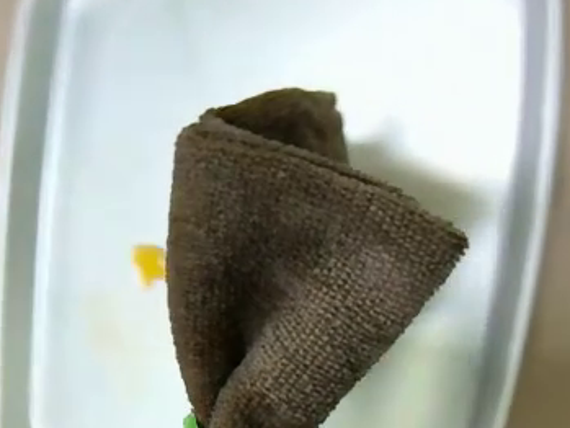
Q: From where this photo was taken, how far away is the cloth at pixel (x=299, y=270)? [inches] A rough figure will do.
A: 5 in
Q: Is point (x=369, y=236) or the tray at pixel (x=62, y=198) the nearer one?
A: point (x=369, y=236)
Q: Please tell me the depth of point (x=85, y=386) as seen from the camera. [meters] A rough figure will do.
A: 0.32 m
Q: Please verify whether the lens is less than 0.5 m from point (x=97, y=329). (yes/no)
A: yes
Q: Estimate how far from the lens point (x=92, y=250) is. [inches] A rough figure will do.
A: 12 in
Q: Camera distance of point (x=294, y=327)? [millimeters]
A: 116 mm
